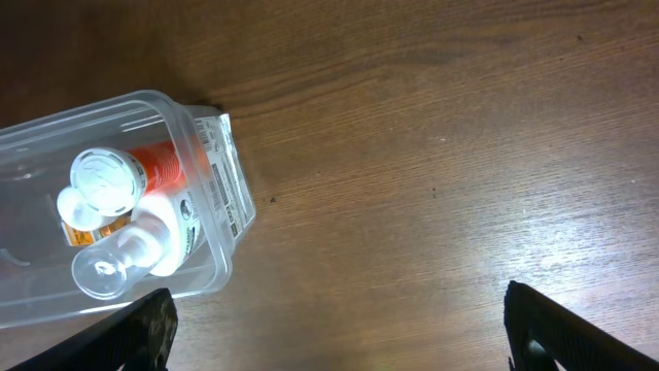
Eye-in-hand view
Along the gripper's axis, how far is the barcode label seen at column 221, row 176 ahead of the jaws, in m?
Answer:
Approximately 0.152 metres.
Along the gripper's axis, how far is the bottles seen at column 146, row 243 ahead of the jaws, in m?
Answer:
Approximately 0.091 metres.
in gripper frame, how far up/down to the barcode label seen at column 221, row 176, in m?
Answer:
Move the gripper 0.025 metres down.
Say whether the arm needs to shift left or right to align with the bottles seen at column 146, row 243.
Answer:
I'd say left.
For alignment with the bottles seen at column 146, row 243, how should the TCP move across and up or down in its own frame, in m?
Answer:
It's 0.106 metres left and 0.042 metres down.
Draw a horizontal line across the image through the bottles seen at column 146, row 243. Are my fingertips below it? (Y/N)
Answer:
Y.
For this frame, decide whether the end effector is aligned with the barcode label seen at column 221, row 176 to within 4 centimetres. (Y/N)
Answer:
N
